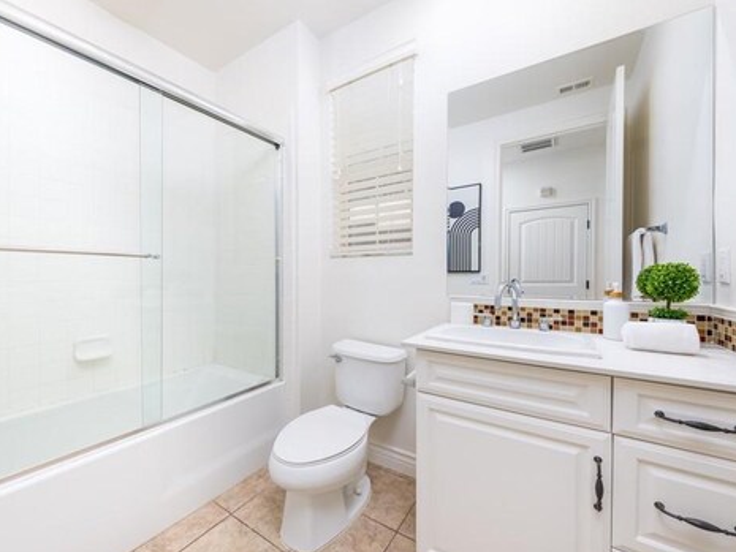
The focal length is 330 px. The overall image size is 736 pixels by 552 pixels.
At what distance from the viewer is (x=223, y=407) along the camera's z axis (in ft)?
5.28

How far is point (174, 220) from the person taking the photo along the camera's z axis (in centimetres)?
189

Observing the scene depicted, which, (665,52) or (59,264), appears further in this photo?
(59,264)

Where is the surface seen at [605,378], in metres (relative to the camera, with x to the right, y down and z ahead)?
(0.60, 0.26, 0.89)

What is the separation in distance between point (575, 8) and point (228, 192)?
76.9 inches

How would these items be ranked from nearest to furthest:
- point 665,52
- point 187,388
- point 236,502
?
point 665,52 < point 236,502 < point 187,388

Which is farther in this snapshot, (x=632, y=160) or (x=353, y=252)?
(x=353, y=252)

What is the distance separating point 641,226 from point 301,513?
169 centimetres

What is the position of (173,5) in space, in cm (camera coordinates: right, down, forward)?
(-108, -149, 176)

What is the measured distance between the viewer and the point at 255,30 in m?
1.98

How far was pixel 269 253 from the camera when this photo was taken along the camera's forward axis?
2.00 metres

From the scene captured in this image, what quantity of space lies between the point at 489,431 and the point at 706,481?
453mm

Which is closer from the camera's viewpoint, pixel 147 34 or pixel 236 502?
pixel 236 502

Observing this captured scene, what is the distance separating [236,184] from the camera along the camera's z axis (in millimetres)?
2072

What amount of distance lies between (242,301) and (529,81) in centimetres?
188

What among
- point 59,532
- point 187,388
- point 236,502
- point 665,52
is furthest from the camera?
point 187,388

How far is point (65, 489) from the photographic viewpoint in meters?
1.06

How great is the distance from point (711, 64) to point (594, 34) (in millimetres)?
397

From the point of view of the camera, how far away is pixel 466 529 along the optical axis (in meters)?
1.06

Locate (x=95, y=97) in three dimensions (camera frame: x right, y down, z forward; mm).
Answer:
(-1500, -979, 1726)

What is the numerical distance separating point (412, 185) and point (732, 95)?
111 centimetres

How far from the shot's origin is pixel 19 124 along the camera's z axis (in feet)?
4.94

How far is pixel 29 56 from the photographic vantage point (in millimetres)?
1497
